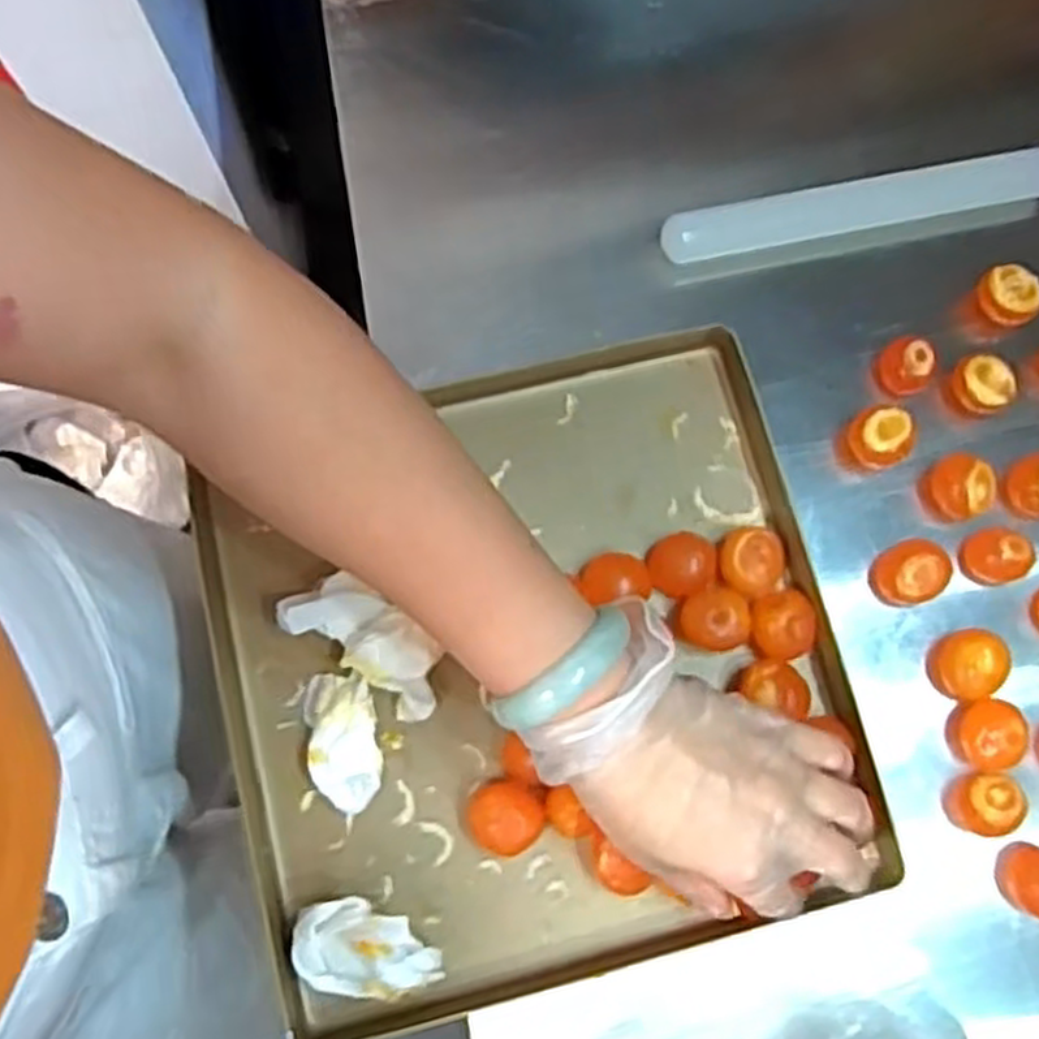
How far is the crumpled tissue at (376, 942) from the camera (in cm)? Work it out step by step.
Edges: (291, 942), (442, 955)
Actual size: about 6.5 cm
Size in pixels = sqrt((442 - 291)^2 + (955 - 942)^2) = 152 px
Focal length: about 1010 px
Distance = focal length * actual size / size in pixels = 1010 * 6.5 / 152 = 43.2 cm
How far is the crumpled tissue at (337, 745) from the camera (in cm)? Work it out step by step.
Edges: (328, 673), (352, 817)
Actual size: about 6.8 cm
Size in pixels = sqrt((352 - 328)^2 + (817 - 673)^2) = 146 px
Distance = focal length * actual size / size in pixels = 1010 * 6.8 / 146 = 47.0 cm
